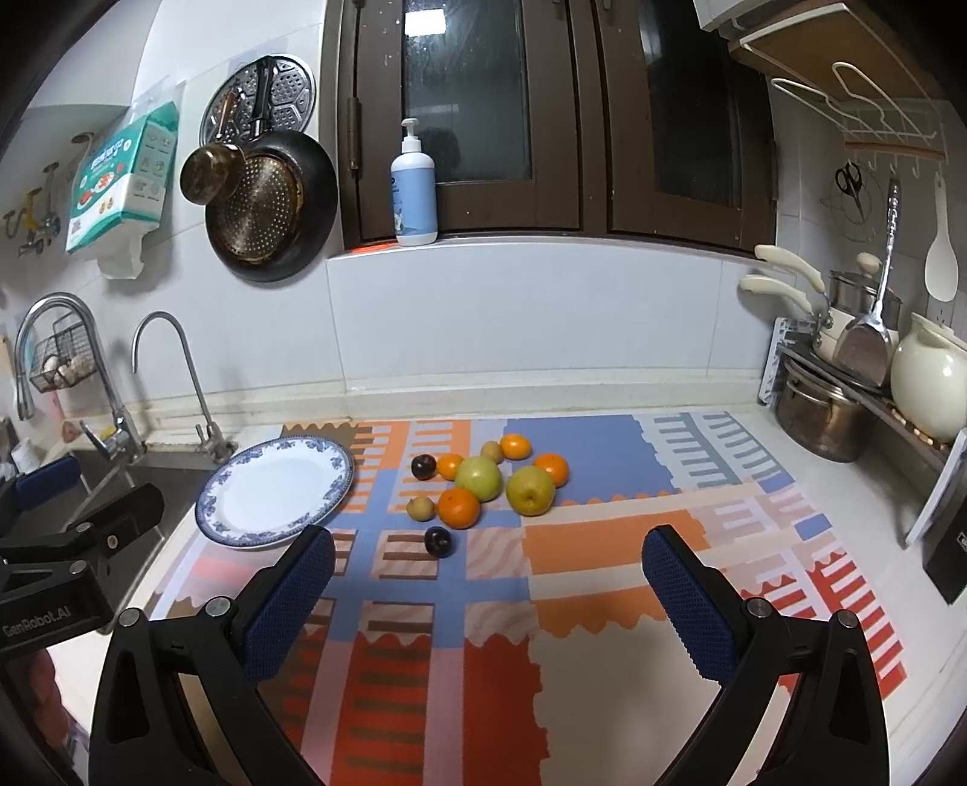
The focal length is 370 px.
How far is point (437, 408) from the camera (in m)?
0.56
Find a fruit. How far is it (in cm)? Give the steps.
Location: (532, 490)
Edge pixels: (519, 470), (542, 513)
Size in pixels = sqrt((542 - 519)**2 + (513 - 470)**2) = 49 px
Physical size ~ 4.9 cm
Depth = focal length * physical size / size in pixels = 370 * 4.9 / 49 = 37.0 cm
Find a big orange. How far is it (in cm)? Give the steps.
Location: (458, 508)
Edge pixels: (439, 497), (477, 519)
Size in pixels = sqrt((477 - 439)**2 + (519 - 497)**2) = 44 px
Physical size ~ 4.2 cm
Depth = focal length * physical size / size in pixels = 370 * 4.2 / 44 = 35.3 cm
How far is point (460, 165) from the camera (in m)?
0.47
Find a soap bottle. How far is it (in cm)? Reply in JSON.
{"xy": [411, 173], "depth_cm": 40.7}
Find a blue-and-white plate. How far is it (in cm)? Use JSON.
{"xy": [280, 487], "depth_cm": 40.8}
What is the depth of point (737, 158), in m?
0.43
